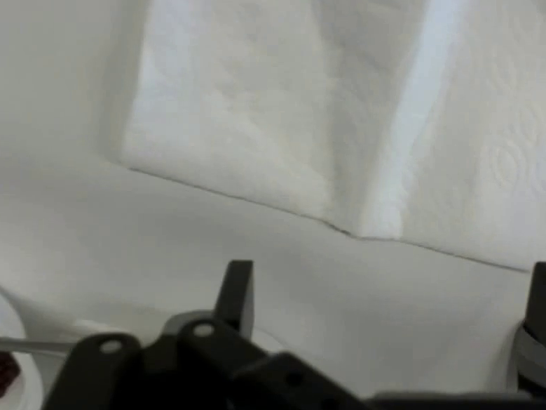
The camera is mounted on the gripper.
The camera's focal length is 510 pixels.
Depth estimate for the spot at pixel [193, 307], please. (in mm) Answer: 346 mm.
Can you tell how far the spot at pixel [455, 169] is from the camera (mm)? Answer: 307 mm.
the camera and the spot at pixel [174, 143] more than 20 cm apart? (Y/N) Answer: Y.
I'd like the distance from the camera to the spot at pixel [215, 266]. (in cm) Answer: 33.1 cm.
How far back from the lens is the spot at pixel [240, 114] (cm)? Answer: 28.4 cm.
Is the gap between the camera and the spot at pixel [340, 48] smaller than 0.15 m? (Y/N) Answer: N.
